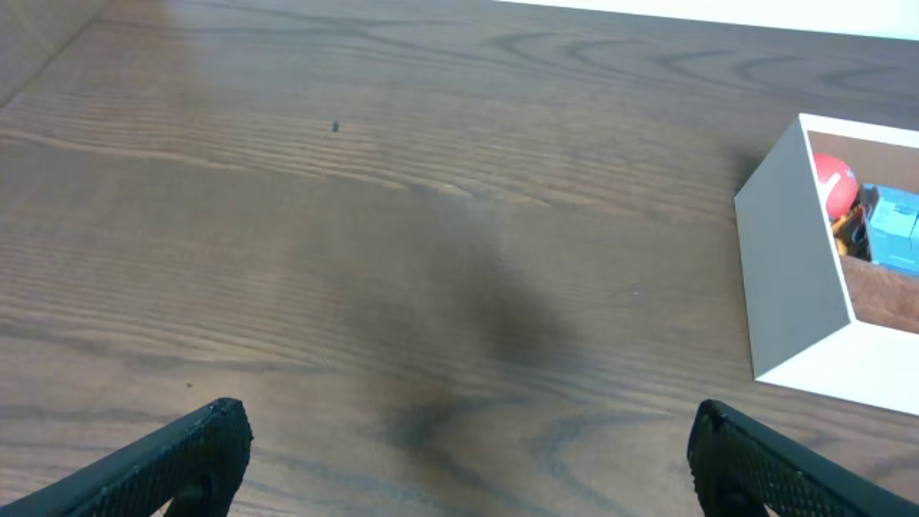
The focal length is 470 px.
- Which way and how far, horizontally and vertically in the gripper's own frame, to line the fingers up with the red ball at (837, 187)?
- 11.3 inches right; 1.3 inches down.
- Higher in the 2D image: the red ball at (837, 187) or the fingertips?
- The red ball at (837, 187).
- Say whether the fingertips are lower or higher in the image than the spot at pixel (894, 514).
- Higher.
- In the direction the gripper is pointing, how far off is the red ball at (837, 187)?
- 10.7 inches.
